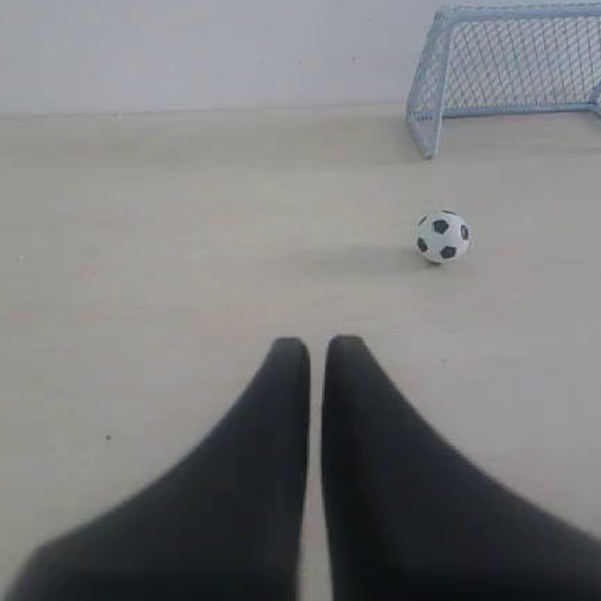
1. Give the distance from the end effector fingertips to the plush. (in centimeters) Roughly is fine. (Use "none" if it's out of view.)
none
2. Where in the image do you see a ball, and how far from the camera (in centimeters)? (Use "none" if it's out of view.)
443,235, 44 centimeters
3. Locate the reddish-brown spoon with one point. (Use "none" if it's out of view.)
none
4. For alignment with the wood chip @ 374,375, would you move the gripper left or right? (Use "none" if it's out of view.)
none
